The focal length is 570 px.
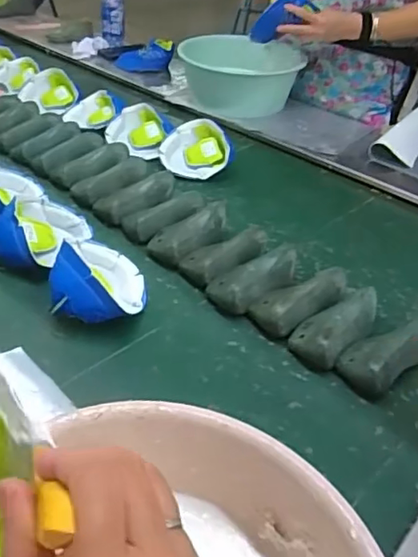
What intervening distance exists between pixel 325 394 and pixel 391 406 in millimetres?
79

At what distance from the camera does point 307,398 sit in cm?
71.2

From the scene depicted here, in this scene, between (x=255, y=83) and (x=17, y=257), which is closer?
(x=17, y=257)

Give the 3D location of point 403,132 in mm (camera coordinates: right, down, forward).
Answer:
(434, -329, 1277)

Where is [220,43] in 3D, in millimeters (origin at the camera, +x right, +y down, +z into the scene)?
(31, -631, 1477)

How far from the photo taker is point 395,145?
48.93 inches

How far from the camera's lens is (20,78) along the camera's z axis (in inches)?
55.63

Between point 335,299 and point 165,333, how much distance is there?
0.248 m

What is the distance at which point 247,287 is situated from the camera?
2.651 feet

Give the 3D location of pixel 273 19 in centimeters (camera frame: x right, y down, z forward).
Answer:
(15.3, -61.4, 130.6)

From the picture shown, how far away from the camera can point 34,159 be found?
109.1 cm

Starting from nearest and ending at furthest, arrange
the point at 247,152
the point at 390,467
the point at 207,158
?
the point at 390,467 < the point at 207,158 < the point at 247,152

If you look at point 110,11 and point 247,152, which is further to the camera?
point 110,11

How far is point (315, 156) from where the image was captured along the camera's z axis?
1249mm

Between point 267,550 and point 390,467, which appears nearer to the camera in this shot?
point 267,550

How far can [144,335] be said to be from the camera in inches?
30.08

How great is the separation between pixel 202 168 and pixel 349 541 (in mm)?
832

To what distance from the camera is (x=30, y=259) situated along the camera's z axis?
2.706ft

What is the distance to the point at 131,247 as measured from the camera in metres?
0.928

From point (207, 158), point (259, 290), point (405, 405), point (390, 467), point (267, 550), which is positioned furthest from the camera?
point (207, 158)

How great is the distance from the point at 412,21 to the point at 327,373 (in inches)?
36.73

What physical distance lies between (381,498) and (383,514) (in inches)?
0.74

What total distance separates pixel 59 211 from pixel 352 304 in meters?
0.474
